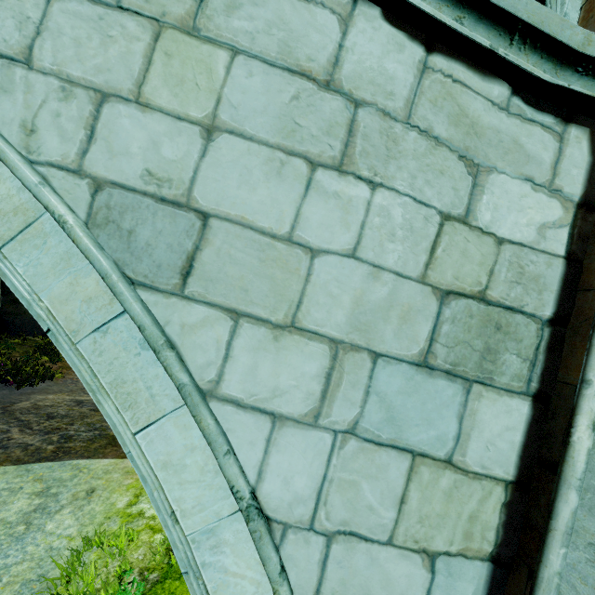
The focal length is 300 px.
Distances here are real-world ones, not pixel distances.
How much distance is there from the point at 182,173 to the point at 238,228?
1.25 feet

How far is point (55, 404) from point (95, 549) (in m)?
6.02

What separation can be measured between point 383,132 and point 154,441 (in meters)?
1.90

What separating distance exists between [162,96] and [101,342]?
48.4 inches

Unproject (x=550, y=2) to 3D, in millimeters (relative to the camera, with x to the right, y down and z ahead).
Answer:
(1615, -1882, 1896)

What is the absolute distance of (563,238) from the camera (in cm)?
161

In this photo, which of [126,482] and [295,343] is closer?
[295,343]

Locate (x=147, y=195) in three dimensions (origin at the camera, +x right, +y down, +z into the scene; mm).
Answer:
(-734, -498, 1455)

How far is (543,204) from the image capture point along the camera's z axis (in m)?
1.60

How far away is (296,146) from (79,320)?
1.34 m

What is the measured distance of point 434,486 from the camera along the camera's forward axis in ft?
4.91

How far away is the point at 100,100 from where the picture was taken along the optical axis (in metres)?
1.46

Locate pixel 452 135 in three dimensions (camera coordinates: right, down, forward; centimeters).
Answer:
(82, -86, 158)

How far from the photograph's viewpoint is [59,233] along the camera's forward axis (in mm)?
1392

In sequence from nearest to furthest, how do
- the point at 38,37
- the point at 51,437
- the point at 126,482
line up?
the point at 38,37
the point at 126,482
the point at 51,437

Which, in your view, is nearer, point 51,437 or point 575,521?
point 575,521

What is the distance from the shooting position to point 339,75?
60.7 inches

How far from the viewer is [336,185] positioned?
1.52 metres

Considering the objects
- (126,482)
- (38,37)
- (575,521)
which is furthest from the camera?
(126,482)

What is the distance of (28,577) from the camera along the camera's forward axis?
4.09m

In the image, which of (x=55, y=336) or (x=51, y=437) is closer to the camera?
(x=55, y=336)

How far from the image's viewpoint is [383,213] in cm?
153

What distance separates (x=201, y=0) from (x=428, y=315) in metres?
1.99
